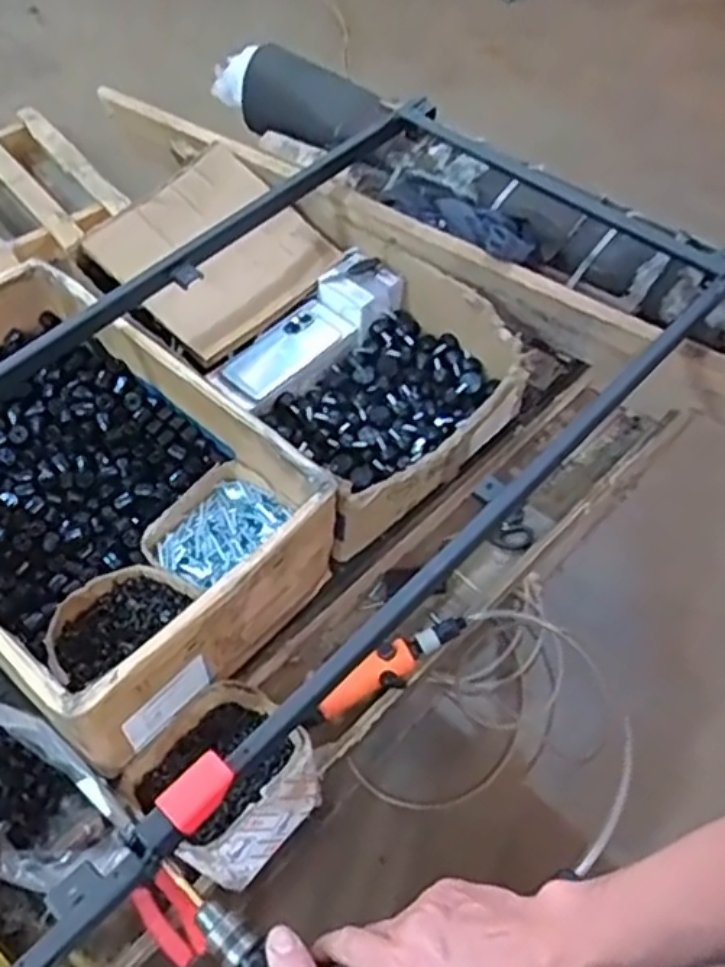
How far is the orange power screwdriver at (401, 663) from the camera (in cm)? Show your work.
Edge pixels: (317, 710), (467, 621)
Real span across the view ≈ 18.9 cm
Span in the image = √((467 − 317)² + (710 − 621)²) = 174 px
Focal length ≈ 840 px
Distance from the camera = focal length × real span ÷ span in the image = 840 × 18.9 ÷ 174 = 91.2 cm
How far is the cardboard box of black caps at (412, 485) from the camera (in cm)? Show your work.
Edge pixels: (384, 241), (343, 561)
Real span across the view ≈ 40.0 cm
Span in the image = √((384 − 343)² + (561 − 241)²) = 323 px
Distance from the camera = focal length × real span ÷ span in the image = 840 × 40.0 ÷ 323 = 104.0 cm
